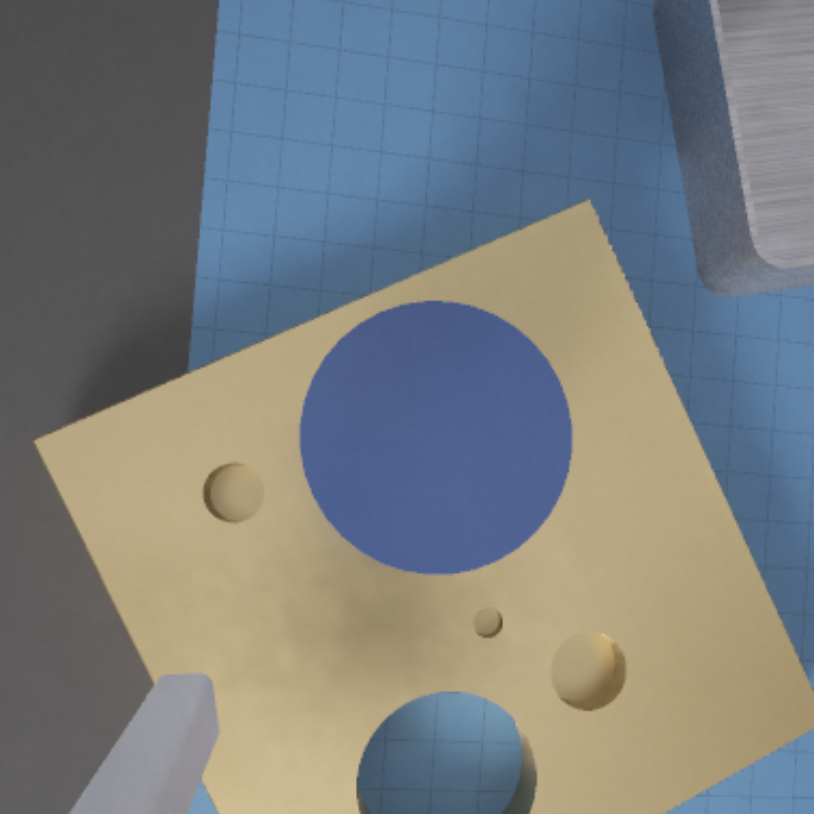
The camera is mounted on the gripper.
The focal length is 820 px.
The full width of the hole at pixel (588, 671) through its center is 2 cm.
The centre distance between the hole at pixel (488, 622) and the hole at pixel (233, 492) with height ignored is 7 cm.
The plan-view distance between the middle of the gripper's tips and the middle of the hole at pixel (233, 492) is 6 cm.
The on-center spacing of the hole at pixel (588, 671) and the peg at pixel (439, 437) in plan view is 7 cm.
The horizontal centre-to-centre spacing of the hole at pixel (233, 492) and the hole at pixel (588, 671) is 10 cm.
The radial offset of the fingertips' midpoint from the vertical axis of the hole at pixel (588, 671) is 4 cm.
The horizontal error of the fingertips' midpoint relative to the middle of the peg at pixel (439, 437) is 4 cm.
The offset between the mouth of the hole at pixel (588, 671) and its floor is 1 cm.
